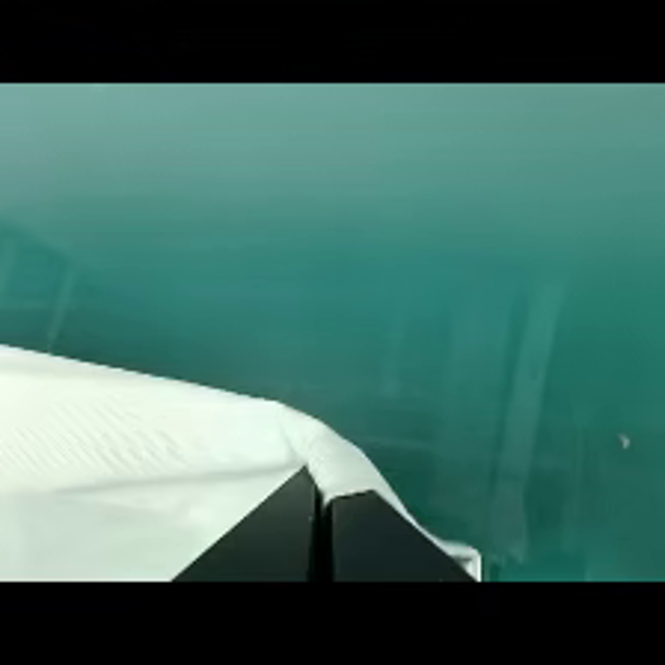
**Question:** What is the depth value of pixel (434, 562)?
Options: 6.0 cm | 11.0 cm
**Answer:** 11.0 cm

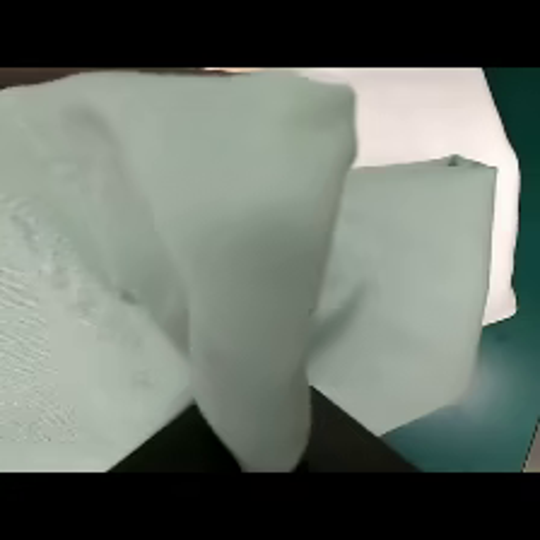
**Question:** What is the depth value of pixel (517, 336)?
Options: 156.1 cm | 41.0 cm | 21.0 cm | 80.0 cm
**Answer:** 41.0 cm

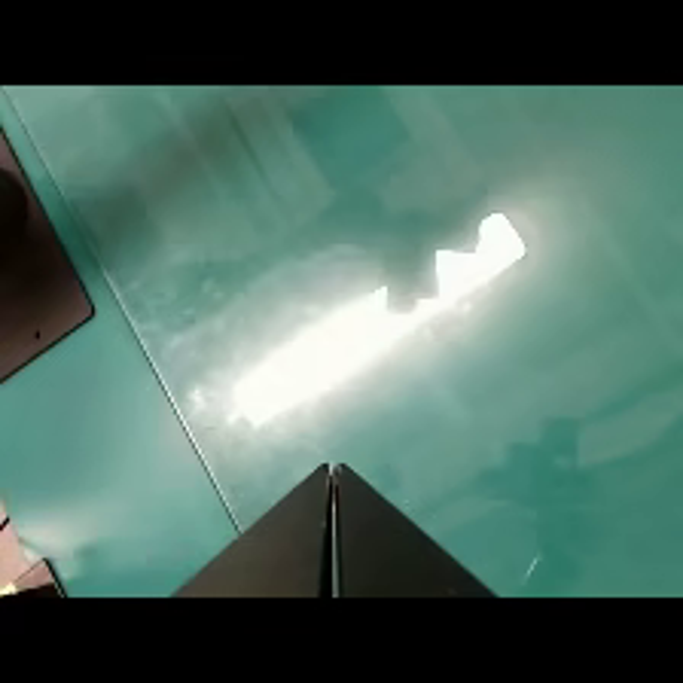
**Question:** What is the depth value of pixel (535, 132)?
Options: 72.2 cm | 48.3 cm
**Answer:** 48.3 cm

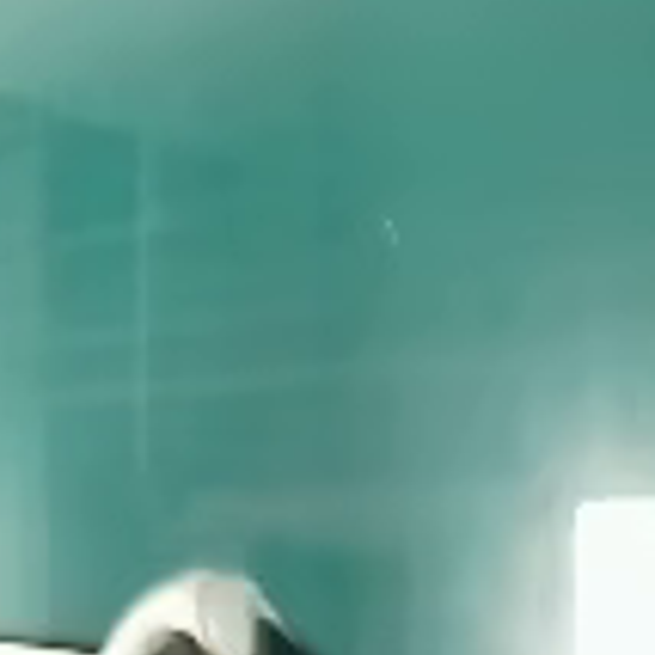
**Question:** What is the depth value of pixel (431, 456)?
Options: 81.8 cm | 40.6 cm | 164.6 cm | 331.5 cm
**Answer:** 40.6 cm

